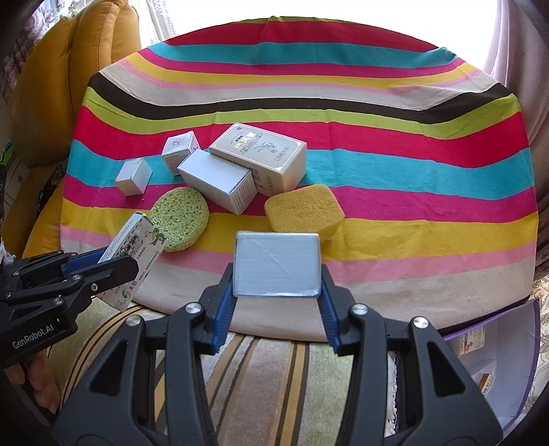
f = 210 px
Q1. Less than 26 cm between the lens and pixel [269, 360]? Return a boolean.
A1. True

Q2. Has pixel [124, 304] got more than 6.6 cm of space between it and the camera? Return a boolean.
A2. True

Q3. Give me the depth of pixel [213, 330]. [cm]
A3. Around 6.9 cm

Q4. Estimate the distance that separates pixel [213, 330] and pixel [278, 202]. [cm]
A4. Around 13.7 cm

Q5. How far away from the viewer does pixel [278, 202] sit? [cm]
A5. Around 19.2 cm

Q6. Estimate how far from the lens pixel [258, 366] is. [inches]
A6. Around 4.8 in

